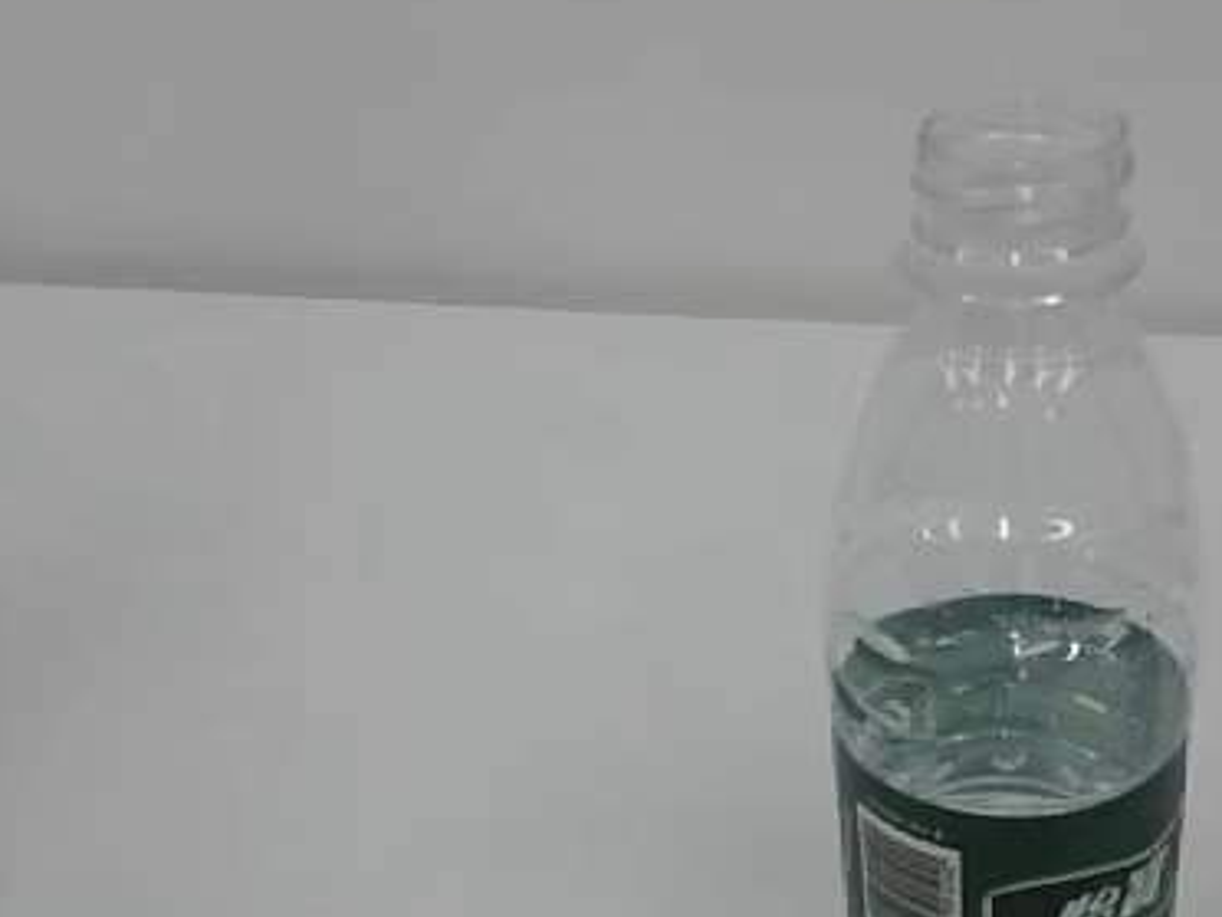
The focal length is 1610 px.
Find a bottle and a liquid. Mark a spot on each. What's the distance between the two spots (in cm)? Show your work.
Bottle: at (1010, 649), depth ≈ 23.7 cm
Liquid: at (980, 705), depth ≈ 24.0 cm
Difference in the image plane ≈ 0.9 cm
Depth difference = 24.0 − 23.7 = 0.3 cm
Straight-line distance = √(difference in the image plane² + depth difference²) = √(0.9² + 0.3²) = 0.9 cm
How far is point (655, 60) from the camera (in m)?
0.558
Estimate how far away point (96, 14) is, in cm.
59.3
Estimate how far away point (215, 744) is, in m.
0.396
